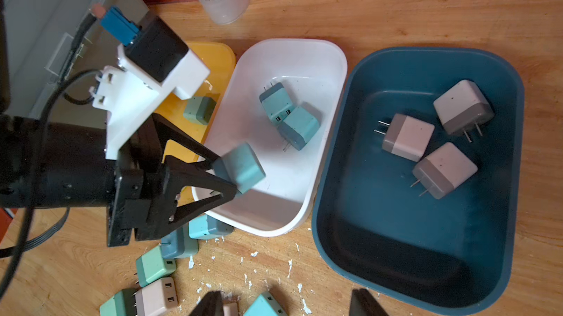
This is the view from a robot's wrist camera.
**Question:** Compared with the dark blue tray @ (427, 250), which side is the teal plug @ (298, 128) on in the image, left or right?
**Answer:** Left

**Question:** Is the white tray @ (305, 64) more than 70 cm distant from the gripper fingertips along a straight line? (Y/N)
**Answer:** N

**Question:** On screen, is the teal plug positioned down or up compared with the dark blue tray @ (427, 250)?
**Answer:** Up

